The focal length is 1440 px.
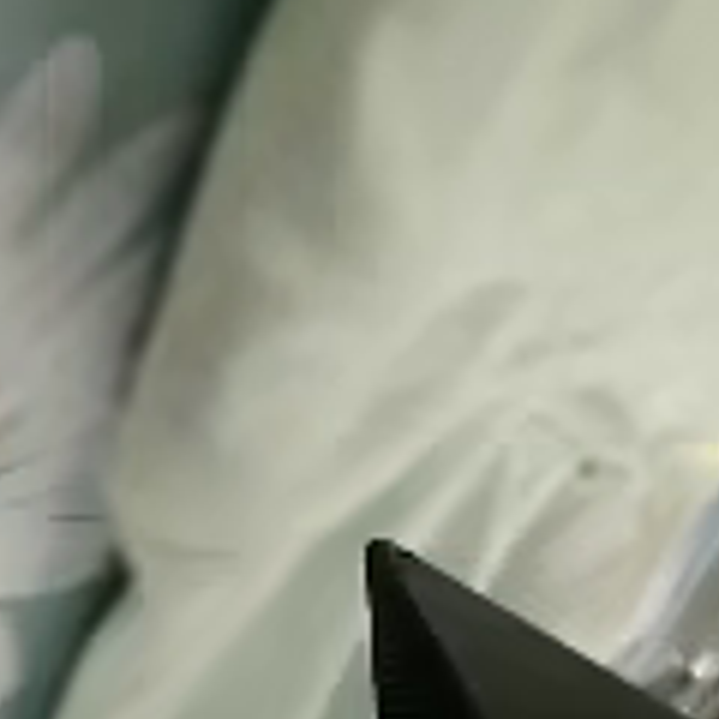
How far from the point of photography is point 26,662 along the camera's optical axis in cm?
21.6

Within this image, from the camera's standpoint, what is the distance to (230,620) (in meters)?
0.255

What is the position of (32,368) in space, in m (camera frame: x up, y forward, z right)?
(-0.001, 0.176, -0.040)

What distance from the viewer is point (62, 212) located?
0.164m

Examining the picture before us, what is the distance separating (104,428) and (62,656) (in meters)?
0.049

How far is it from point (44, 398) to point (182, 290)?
0.078 feet

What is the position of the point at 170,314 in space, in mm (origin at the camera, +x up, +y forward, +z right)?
(6, 191, -25)

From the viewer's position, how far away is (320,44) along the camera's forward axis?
7.22 inches

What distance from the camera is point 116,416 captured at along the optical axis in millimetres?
196

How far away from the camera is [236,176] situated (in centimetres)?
18.6

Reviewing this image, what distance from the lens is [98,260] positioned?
0.174 metres

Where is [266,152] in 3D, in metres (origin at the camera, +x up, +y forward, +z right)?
(0.027, 0.188, -0.012)

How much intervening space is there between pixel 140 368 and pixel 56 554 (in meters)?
0.032

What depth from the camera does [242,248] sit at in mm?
195

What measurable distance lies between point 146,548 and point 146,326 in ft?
0.152

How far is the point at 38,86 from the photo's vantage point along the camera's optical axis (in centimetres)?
15.1

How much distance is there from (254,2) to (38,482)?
0.228 feet
